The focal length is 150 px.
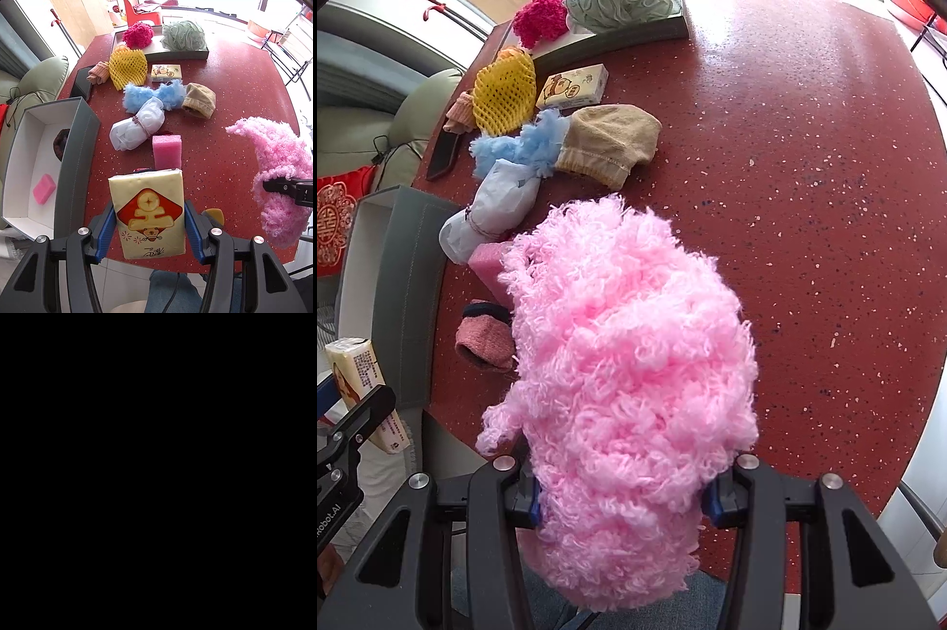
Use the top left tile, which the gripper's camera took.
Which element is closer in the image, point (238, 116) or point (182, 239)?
point (182, 239)

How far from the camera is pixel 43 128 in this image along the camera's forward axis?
1.113 ft

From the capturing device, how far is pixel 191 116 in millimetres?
314

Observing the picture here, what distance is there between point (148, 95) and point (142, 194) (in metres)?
0.249

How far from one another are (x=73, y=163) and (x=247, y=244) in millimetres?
262

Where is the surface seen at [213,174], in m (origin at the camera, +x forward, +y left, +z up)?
(0.276, -0.113, -0.035)

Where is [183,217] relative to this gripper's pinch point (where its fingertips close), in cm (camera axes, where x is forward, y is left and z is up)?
(-2.9, -2.5, -0.2)

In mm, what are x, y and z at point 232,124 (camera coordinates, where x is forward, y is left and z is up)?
(301, -171, 73)

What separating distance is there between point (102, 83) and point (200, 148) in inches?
12.46

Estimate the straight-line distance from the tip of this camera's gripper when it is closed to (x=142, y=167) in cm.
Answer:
16.5

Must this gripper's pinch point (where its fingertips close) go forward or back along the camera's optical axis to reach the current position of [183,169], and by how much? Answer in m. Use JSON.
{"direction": "forward", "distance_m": 0.155}

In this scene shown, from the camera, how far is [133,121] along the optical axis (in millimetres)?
263

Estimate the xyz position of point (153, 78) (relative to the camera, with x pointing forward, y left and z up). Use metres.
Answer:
(0.333, 0.006, 0.195)

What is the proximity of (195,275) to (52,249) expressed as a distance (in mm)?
1006

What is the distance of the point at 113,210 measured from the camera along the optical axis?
0.098 metres

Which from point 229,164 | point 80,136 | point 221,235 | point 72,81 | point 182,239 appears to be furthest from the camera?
point 72,81

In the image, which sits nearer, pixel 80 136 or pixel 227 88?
pixel 80 136

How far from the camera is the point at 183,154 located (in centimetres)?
29.2

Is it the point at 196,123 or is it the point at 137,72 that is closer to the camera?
the point at 196,123

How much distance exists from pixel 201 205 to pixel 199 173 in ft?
0.202

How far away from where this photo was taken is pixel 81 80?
37.0 centimetres

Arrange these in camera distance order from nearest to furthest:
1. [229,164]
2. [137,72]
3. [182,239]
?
[182,239], [229,164], [137,72]

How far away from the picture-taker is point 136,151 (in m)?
0.301

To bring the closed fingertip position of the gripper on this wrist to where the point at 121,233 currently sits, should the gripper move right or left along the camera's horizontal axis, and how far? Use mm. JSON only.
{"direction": "left", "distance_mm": 20}

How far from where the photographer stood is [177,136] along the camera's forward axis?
0.782 feet

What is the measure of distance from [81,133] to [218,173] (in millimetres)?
274

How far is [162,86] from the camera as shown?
0.921ft
